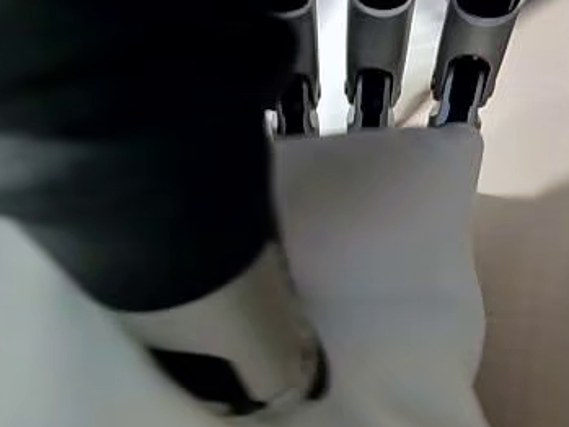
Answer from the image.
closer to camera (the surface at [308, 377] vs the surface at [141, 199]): the surface at [141, 199]
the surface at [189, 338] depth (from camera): 82 millimetres
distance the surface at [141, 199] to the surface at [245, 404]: 52 millimetres
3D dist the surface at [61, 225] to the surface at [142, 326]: 23 millimetres
